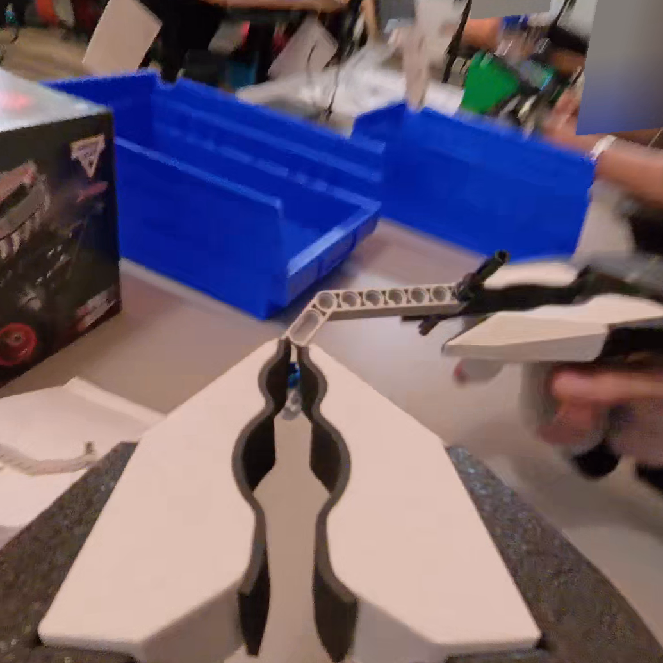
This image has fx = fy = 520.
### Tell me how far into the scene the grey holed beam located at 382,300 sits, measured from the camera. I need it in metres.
0.217 metres, roughly.

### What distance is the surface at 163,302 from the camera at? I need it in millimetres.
Roughly 416 millimetres.

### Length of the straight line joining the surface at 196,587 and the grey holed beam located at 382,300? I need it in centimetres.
It comes to 16.4 centimetres.

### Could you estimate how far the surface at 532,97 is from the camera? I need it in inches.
Approximately 40.3 inches.

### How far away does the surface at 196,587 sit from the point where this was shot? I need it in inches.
2.5 inches or so.

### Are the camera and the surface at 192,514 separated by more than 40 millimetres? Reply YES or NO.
YES.

